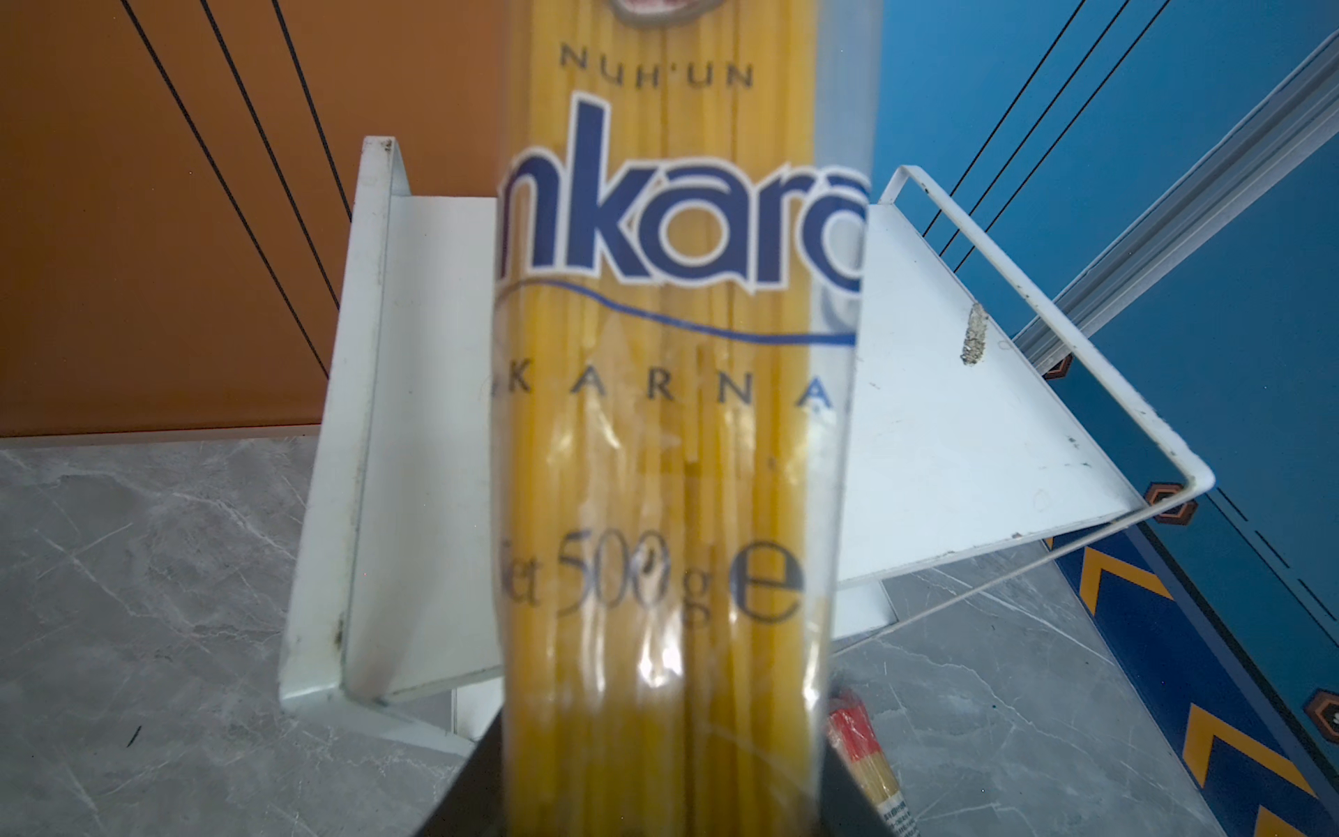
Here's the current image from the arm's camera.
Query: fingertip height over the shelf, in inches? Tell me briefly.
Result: I'd estimate 1.4 in.
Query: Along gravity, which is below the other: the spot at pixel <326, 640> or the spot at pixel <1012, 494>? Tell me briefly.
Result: It's the spot at pixel <1012, 494>.
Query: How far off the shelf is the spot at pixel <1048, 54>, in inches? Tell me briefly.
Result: It's 2.1 in up.
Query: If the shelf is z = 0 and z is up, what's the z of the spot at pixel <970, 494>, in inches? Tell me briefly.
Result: Its height is 0.0 in.
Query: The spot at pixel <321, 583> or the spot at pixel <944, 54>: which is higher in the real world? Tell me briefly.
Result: The spot at pixel <944, 54> is higher.
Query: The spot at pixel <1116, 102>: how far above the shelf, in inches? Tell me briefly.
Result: It's 1.3 in up.
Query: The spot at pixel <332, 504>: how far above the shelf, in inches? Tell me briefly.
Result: Its height is 0.9 in.
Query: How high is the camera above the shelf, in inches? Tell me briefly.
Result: The camera is at 5.5 in.
